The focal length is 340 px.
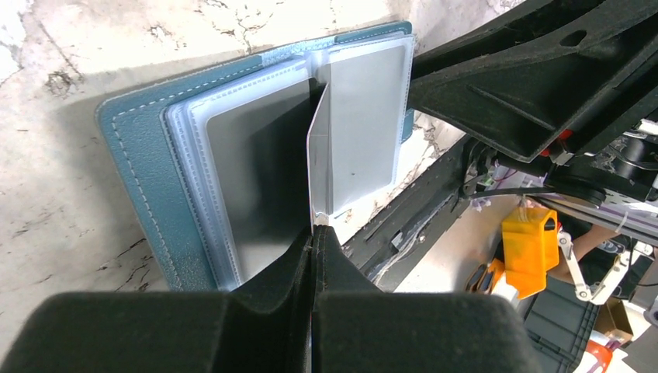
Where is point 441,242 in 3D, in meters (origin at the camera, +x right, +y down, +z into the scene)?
(0.136, 0.064, 0.417)

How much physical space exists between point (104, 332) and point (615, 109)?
0.693 ft

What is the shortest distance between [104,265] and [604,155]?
40.7cm

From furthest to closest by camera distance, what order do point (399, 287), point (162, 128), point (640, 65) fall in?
point (399, 287)
point (640, 65)
point (162, 128)

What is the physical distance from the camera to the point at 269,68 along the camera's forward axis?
4.68 inches

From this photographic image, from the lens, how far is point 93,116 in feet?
0.307

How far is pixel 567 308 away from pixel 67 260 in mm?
2885

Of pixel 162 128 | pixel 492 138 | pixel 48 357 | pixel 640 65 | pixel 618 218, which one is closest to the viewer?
pixel 48 357

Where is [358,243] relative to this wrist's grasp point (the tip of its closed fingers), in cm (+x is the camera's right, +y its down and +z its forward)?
(2.7, 2.1, 10.4)

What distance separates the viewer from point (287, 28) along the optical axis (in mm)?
131

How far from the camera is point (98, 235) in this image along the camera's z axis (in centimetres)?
10.7

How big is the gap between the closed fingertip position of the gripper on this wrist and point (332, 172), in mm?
39

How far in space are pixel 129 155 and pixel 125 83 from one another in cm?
2.2

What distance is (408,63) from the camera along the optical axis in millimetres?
173

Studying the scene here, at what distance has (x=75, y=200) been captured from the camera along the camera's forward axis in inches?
3.86

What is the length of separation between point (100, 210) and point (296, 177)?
0.071m

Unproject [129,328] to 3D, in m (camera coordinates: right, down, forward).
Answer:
(-0.019, 0.013, 0.031)

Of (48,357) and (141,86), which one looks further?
(141,86)

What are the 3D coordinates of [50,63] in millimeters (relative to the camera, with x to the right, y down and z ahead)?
(-70, -32, 83)

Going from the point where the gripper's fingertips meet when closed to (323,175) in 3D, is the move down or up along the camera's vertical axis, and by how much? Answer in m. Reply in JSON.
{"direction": "up", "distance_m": 0.026}

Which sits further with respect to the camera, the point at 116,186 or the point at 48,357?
the point at 116,186

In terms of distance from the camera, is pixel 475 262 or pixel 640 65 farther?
pixel 475 262

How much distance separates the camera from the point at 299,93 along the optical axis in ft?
0.432

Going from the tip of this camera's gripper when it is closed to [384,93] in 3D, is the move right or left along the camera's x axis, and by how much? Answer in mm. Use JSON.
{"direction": "right", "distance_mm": 34}

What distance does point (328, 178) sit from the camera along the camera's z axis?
0.571ft

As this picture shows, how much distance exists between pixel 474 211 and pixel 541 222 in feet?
0.884

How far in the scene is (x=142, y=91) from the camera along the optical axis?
92 millimetres
